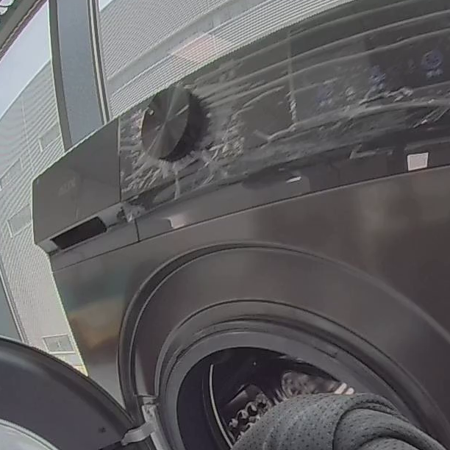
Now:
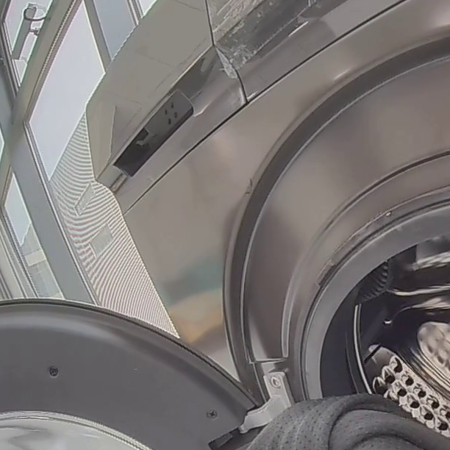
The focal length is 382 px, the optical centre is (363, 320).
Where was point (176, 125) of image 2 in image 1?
[94, 233]
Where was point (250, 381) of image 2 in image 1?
[132, 409]
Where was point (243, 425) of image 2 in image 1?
[124, 439]
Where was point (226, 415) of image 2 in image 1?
[112, 431]
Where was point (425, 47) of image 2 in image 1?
[233, 245]
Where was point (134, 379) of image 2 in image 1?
[51, 401]
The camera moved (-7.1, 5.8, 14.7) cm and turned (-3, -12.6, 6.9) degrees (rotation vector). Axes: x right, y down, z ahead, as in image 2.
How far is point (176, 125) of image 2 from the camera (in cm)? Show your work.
In image 1: (94, 233)
Lens distortion: too large to triangulate
Depth by eye ≈ 23.7 cm
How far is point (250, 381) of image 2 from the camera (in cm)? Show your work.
In image 1: (132, 409)
Lens distortion: too large to triangulate
Depth by eye ≈ 33.8 cm
